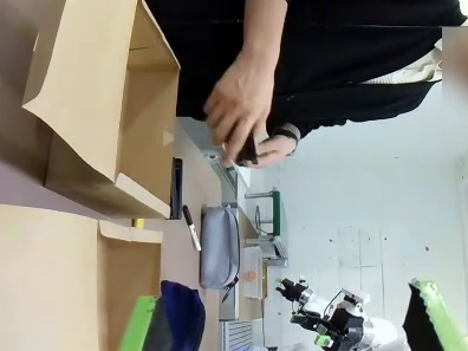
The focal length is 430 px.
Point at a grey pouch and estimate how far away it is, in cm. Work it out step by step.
Position in the image: (221, 239)
Opposite edges: (219, 207), (219, 288)
Apparent span = 288 - 207 = 81 px
Real span ≈ 21.8 cm
Distance from the camera = focal length * real span / apparent span = 430 * 21.8 / 81 = 115.7 cm
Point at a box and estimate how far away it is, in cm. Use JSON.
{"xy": [103, 77], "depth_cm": 36.7}
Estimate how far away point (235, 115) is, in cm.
60.8
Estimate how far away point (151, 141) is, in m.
0.621
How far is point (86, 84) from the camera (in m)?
0.321
